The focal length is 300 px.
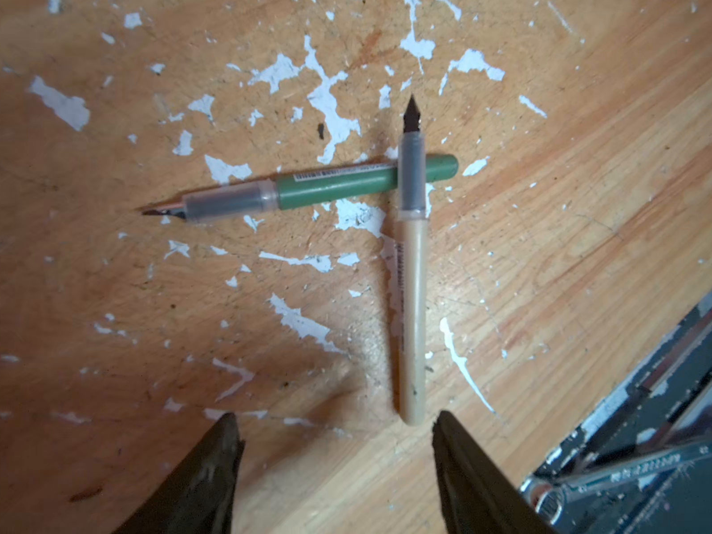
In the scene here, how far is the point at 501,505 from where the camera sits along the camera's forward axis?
0.065 m

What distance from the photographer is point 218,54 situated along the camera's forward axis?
11.0 centimetres

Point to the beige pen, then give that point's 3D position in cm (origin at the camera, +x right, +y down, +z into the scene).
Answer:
(410, 301), at (2.1, 1.3, 12.4)

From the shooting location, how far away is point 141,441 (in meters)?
0.104

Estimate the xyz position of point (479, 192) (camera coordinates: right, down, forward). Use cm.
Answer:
(5.9, -3.4, 14.8)

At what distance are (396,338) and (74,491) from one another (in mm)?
126

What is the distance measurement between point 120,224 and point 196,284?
0.032 meters

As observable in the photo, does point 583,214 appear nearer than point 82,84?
No

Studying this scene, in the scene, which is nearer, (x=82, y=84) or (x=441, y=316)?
(x=82, y=84)

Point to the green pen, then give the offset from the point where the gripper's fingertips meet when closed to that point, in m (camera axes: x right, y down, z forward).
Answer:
(331, 185), offset (-0.002, -0.077, 0.019)

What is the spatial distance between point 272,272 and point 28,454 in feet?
0.316

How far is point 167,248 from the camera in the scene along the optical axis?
0.105 m

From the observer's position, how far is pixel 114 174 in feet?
0.326

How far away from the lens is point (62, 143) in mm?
94

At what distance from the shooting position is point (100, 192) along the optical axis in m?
0.098

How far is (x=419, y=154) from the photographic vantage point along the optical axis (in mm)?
116

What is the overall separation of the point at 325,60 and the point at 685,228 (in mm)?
232

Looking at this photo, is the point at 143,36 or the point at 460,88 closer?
the point at 143,36

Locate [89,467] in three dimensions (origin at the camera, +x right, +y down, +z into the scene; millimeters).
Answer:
(-92, 65, 99)
